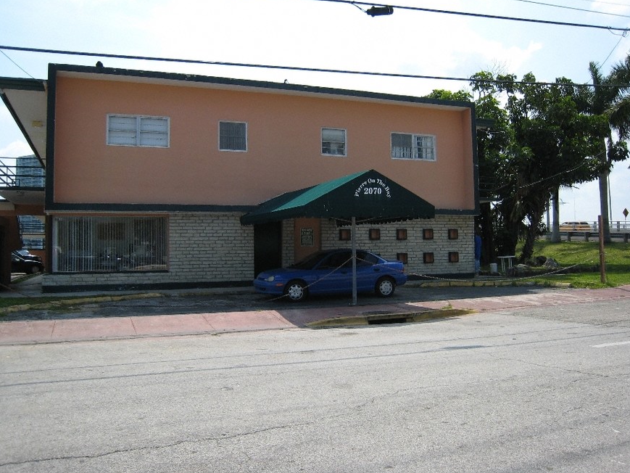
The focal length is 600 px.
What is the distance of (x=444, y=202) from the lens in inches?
888

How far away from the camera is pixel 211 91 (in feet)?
63.3

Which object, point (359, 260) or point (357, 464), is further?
point (359, 260)

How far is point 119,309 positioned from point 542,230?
22.9 meters

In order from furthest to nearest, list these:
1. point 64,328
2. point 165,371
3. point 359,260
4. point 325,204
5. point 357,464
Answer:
point 359,260 > point 325,204 > point 64,328 > point 165,371 > point 357,464

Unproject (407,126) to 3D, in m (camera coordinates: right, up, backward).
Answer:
(3.43, 4.07, -22.03)

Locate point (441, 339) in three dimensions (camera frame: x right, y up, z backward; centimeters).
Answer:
(232, -189, -1101)

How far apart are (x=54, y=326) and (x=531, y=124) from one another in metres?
22.3

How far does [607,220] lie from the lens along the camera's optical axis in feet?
138

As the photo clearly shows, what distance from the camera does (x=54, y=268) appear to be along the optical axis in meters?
17.9

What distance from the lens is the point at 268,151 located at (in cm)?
1996

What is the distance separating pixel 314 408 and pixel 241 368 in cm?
239

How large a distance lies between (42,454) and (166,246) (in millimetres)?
14139

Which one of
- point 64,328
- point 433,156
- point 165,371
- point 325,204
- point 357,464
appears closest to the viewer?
point 357,464

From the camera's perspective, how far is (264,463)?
4.77 m

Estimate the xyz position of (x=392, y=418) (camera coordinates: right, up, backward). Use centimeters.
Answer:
(77, -180, -592)

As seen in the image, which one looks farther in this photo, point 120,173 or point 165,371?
point 120,173

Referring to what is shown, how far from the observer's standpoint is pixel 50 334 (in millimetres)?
11698

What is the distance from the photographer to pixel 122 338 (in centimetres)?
1163

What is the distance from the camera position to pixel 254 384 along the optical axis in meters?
7.42

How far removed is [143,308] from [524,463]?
12068mm

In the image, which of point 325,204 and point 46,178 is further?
point 46,178

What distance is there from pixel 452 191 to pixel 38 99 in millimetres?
14768
